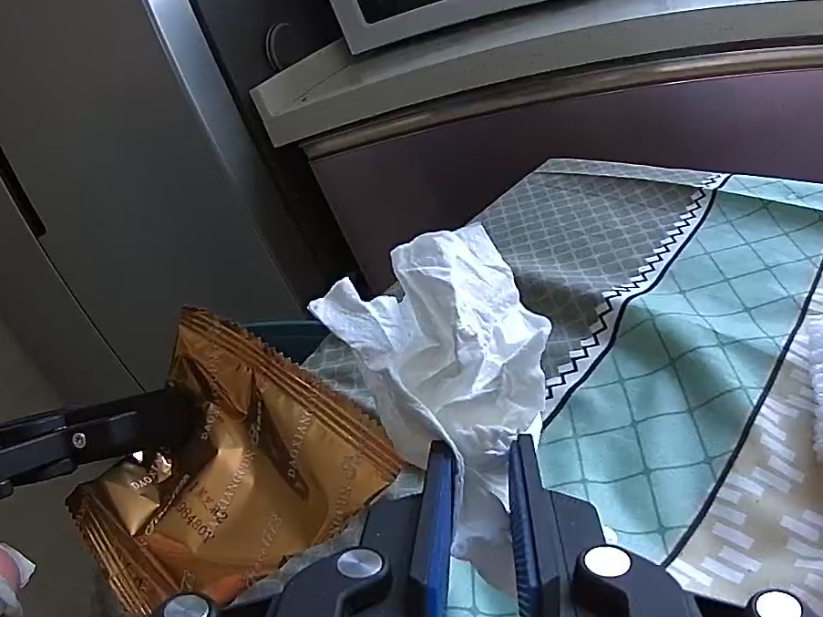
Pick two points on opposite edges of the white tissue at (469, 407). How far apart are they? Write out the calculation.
Actual size ≈ 3.9 cm
Endpoints: (398, 450), (540, 366)
Size in pixels = √((540 - 398)² + (450 - 366)²) = 165 px
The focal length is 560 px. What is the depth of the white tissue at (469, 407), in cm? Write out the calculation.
Depth = focal length × actual size / size in pixels = 560 × 3.9 / 165 = 13.2 cm
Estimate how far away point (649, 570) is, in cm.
7.4
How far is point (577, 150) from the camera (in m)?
0.599
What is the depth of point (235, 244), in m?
0.681
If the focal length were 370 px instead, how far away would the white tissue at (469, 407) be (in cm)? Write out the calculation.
Depth = focal length × actual size / size in pixels = 370 × 3.9 / 165 = 8.7 cm
